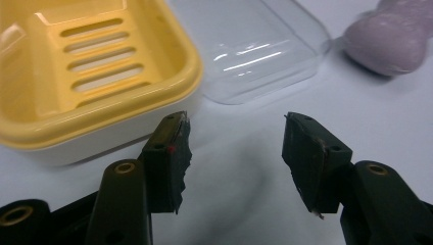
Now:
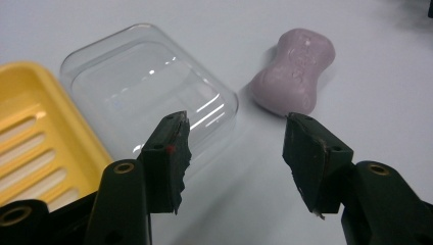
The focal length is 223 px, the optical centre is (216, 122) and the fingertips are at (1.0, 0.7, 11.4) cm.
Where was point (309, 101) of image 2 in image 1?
[421, 52]
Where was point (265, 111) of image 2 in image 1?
[355, 65]
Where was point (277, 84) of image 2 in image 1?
[382, 29]
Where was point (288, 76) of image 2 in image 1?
[398, 23]
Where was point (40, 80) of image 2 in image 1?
out of view
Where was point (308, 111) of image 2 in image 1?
[417, 65]
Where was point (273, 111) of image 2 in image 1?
[366, 66]
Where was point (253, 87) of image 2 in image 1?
[350, 30]
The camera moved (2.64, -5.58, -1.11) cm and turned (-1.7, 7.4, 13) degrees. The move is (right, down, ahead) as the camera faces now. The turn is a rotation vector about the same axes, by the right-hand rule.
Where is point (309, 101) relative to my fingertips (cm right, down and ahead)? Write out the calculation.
In image 1: (421, 52)
Lens distortion: small
Without the rotation = (421, 52) rotated by (1.7, -7.4, -13) degrees = (356, 14)
Disparity in y = 14 - 101 = -87 px
Pixels from centre = 14 - 122 = -108 px
Depth = (focal length * move down - pixels from centre * move ahead) / disparity = (223 * (-5.58) - (-108) * (-1.11)) / (-87) = (-1244.34 - 119.88) / (-87) = -1364.22 / (-87) = 15.7 cm
Right of the camera = (x - centre x) * depth / focal length = (309 - 216) * 15.7 / 223 = 6.5 cm
Down from the camera = (y - centre y) * depth / focal length = (101 - 122) * 15.7 / 223 = -1.5 cm
From the fingertips = (right, down, depth) - fingertips = (6.5, -1.5, 15.7) - (1.0, 0.7, 11.4) = (5.5, -2.2, 4.3) cm
Would closing now pinch that exact spot? no
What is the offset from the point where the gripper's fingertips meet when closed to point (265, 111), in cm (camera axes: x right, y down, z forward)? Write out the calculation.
In image 1: (355, 65)
Lens distortion: small
Without the rotation = (355, 65) rotated by (1.7, -7.4, -13) degrees = (303, 37)
Disparity in y = 37 - 111 = -74 px
Pixels from centre = 37 - 122 = -85 px
Depth = (focal length * move down - pixels from centre * move ahead) / disparity = (223 * (-5.58) - (-85) * (-1.11)) / (-74) = (-1244.34 - 94.35) / (-74) = -1338.69 / (-74) = 18.1 cm
Right of the camera = (x - centre x) * depth / focal length = (265 - 216) * 18.1 / 223 = 4.0 cm
Down from the camera = (y - centre y) * depth / focal length = (111 - 122) * 18.1 / 223 = -0.9 cm
From the fingertips = (right, down, depth) - fingertips = (4.0, -0.9, 18.1) - (1.0, 0.7, 11.4) = (3.0, -1.6, 6.7) cm
Would closing now pinch that exact spot? no
